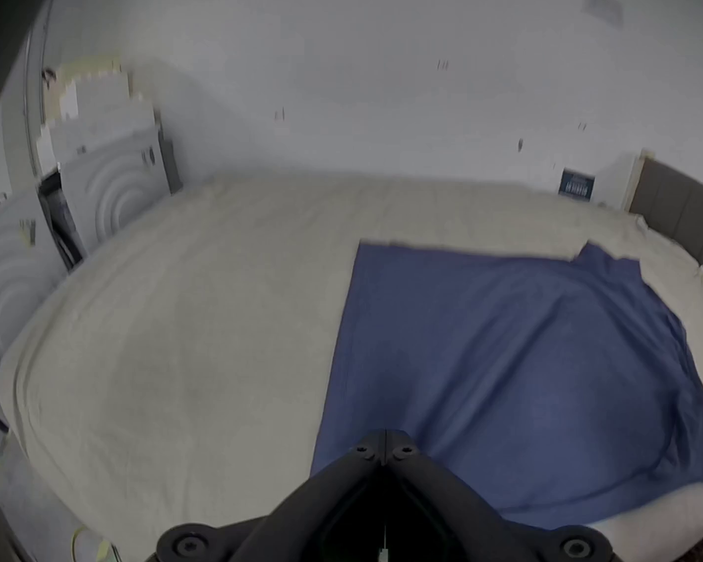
Who's closer to the camera, the spot at pixel x=557, y=191 or the spot at pixel x=495, y=312?
the spot at pixel x=495, y=312
How far does the spot at pixel x=557, y=191 sit from the spot at pixel x=273, y=127?
1255mm
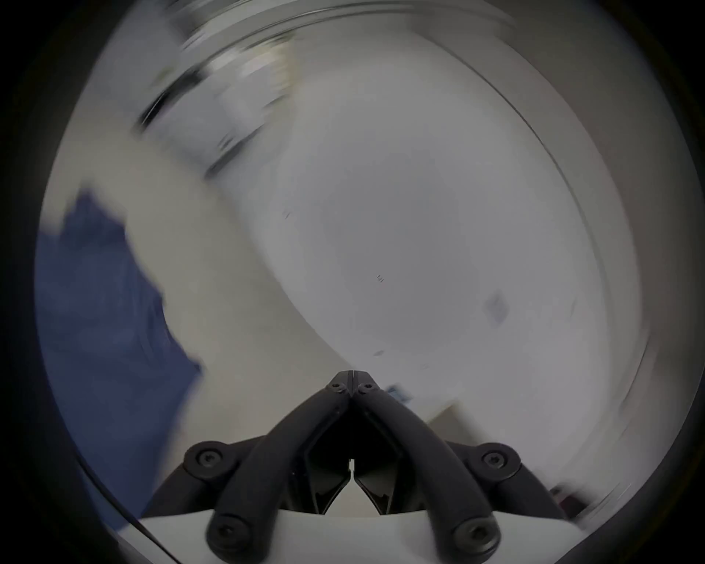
How far does the spot at pixel x=344, y=113 sit from the spot at pixel x=487, y=149?
1086mm
